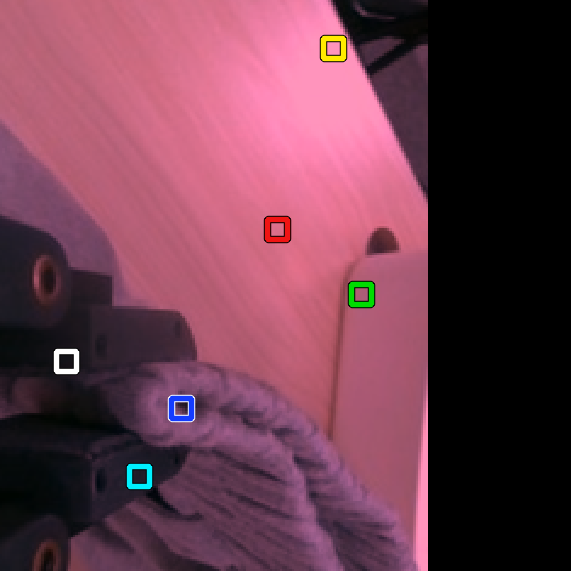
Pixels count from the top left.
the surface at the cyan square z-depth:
9 cm
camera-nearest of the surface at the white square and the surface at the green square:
the surface at the white square
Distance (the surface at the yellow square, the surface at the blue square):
47 cm
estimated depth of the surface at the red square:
47 cm
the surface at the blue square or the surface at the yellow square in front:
the surface at the blue square
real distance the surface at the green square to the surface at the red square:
9 cm
